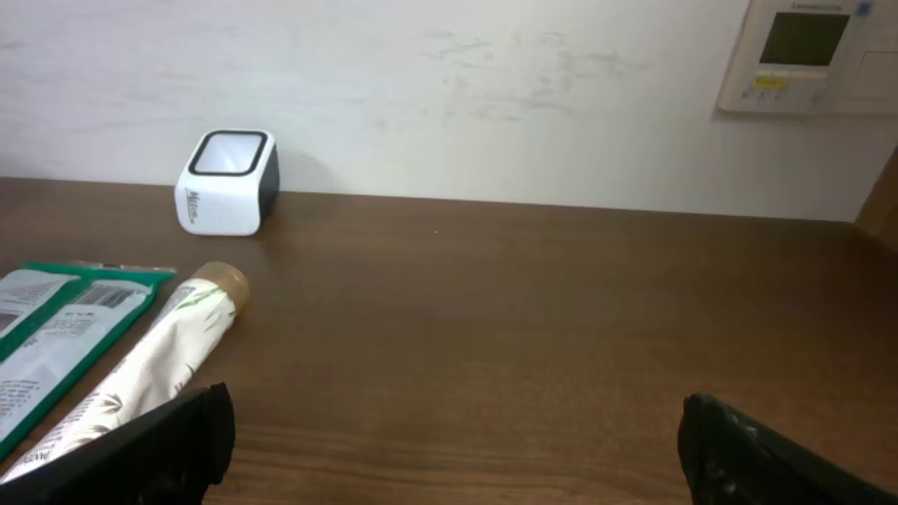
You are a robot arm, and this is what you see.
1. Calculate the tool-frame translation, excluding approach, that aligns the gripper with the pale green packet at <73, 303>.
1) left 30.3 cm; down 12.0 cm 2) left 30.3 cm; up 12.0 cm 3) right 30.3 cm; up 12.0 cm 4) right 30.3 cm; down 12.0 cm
1)
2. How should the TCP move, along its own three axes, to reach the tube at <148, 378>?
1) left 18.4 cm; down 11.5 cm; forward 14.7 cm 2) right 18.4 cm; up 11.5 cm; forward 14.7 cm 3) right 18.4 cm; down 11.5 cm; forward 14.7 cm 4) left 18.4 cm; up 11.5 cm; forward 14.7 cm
1)
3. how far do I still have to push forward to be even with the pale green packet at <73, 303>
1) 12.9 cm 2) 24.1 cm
2)
